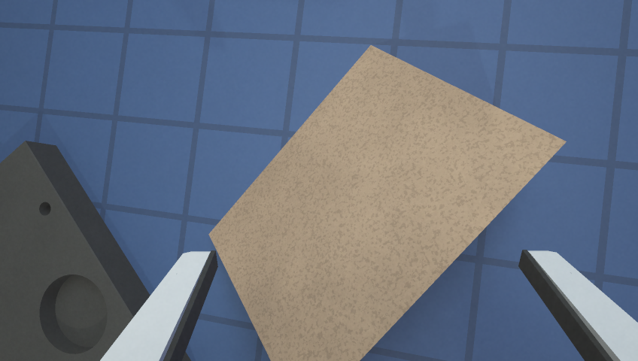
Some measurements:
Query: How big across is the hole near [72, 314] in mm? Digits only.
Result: 33
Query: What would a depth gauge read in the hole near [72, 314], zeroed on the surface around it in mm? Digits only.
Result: 8
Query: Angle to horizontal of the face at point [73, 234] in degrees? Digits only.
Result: 0
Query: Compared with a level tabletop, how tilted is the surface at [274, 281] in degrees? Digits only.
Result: 35
